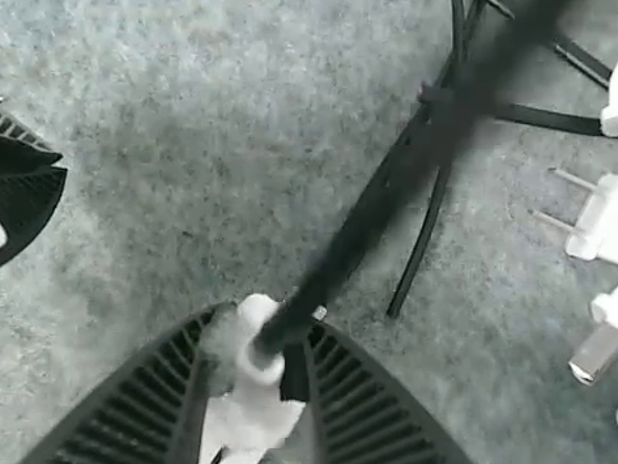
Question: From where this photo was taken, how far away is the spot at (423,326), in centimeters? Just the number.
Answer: 17.9

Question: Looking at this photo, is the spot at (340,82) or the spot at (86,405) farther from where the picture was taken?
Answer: spot at (340,82)

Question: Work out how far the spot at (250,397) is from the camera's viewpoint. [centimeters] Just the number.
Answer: 12.6

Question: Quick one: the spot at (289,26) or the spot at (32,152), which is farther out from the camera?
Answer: spot at (289,26)

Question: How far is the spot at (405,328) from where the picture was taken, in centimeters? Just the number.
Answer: 17.9

